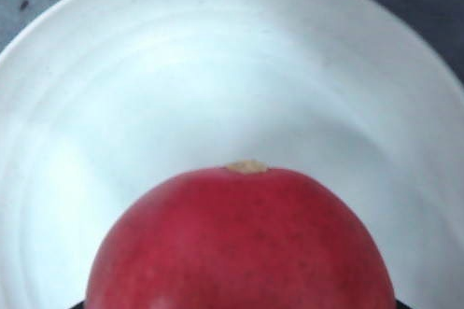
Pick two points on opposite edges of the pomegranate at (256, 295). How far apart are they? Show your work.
Real size: about 7.1 cm
Edges: (86, 295), (393, 295)
Size in pixels = 393 - 86 = 307 px
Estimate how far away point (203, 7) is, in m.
0.148
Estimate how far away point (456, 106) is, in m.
0.151
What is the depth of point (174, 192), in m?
0.098
